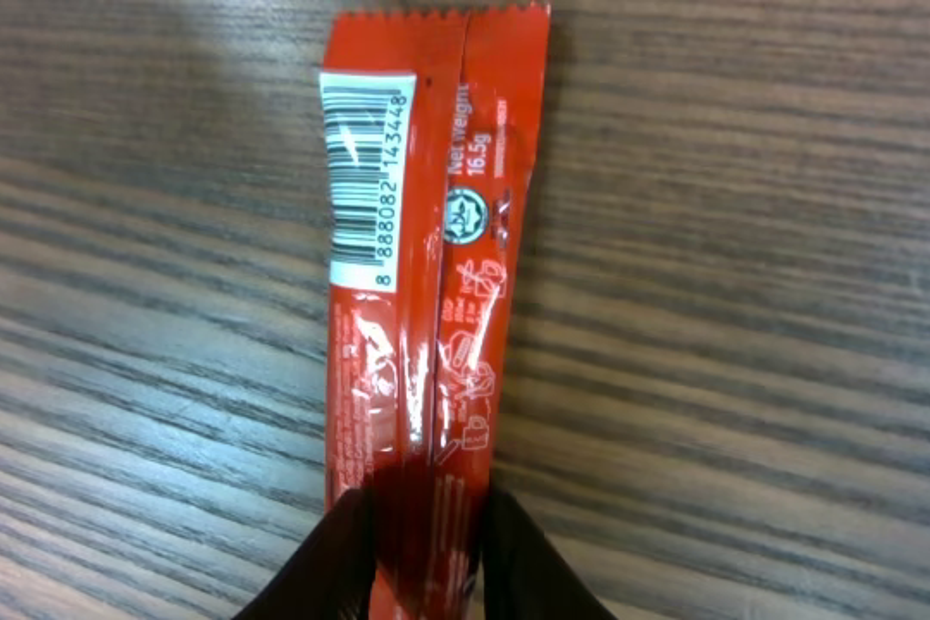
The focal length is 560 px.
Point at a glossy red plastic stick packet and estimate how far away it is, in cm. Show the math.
Pixel: (431, 78)
Edge pixels: (332, 300), (508, 317)
Size in the image = √((508 - 332)² + (317 - 300)²) = 177 px
Actual size ≈ 2.8 cm
Depth = focal length × actual size / size in the image = 560 × 2.8 / 177 = 8.9 cm
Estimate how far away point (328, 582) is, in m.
0.062
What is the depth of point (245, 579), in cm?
11.4
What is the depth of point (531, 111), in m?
0.080
